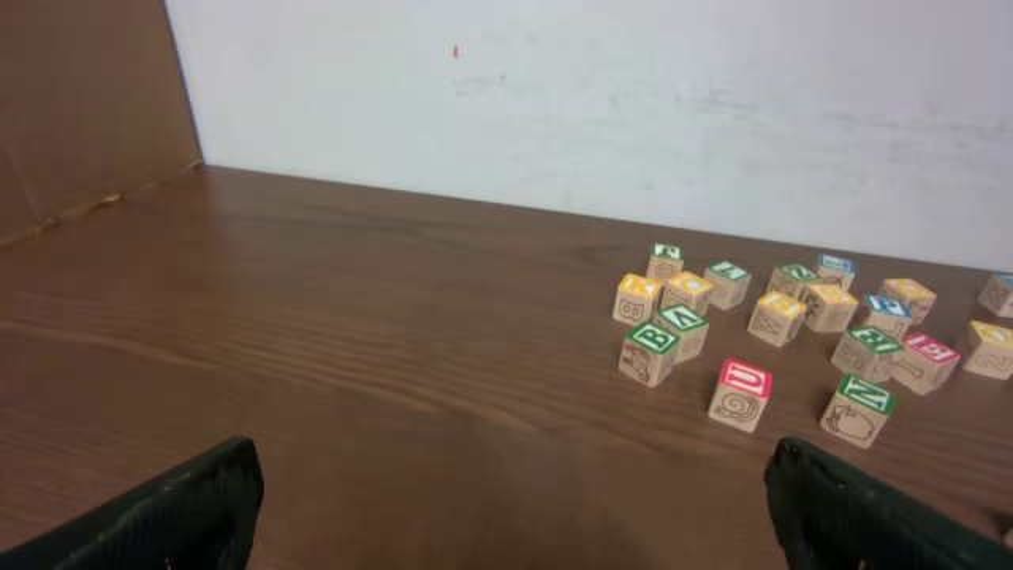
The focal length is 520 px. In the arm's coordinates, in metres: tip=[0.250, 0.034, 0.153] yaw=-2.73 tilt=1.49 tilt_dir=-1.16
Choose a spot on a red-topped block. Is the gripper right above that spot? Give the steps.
Red-topped block: pixel (743, 393)
Spot straight below the gripper: below the image
Offset right in the image ≈ 0.157 m
Offset up in the image ≈ 0.178 m
Image right, in the arm's axes = (cos(yaw), sin(yaw)) = (cos(-2.73), sin(-2.73)) = (-0.916, -0.400)
Image up, in the arm's axes = (-sin(yaw), cos(yaw)) = (0.400, -0.916)
Move = offset right × image right + offset up × image up = 0.157 × (-0.916, -0.400) + 0.178 × (0.400, -0.916) = (-0.073, -0.226) m
Goal = tip + move = (0.250, 0.034) + (-0.073, -0.226) = (0.177, -0.192) m
Distance to move = √((-0.073)² + (-0.226)²) = 0.237 m
Lined up (within 0.02 m)? 0.237 ≥ 0.02, so no
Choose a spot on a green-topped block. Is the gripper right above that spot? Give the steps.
Green-topped block: pixel (649, 352)
Spot straight below the gripper: below the image
Offset right in the image ≈ 0.106 m
Offset up in the image ≈ 0.216 m
Image right, in the arm's axes = (cos(yaw), sin(yaw)) = (cos(-2.73), sin(-2.73)) = (-0.916, -0.400)
Image up, in the arm's axes = (-sin(yaw), cos(yaw)) = (0.400, -0.916)
Move = offset right × image right + offset up × image up = 0.106 × (-0.916, -0.400) + 0.216 × (0.400, -0.916) = (-0.011, -0.240) m
Goal = tip + move = (0.250, 0.034) + (-0.011, -0.240) = (0.239, -0.206) m
Distance to move = √((-0.011)² + (-0.240)²) = 0.240 m
Lined up (within 0.02 m)? 0.240 ≥ 0.02, so no
